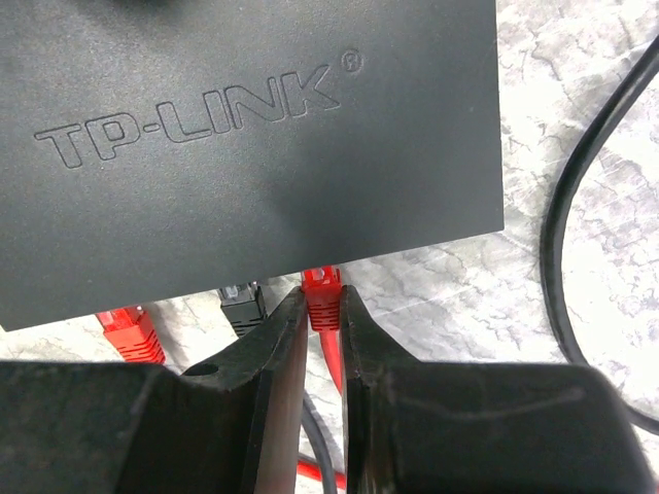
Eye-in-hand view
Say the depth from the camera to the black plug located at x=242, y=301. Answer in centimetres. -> 13.7
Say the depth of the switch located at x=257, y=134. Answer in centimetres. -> 10.4
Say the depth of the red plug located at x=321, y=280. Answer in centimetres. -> 13.6
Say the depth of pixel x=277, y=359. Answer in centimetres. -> 8.1
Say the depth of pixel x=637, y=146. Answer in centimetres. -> 13.5
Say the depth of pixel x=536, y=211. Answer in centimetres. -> 14.3
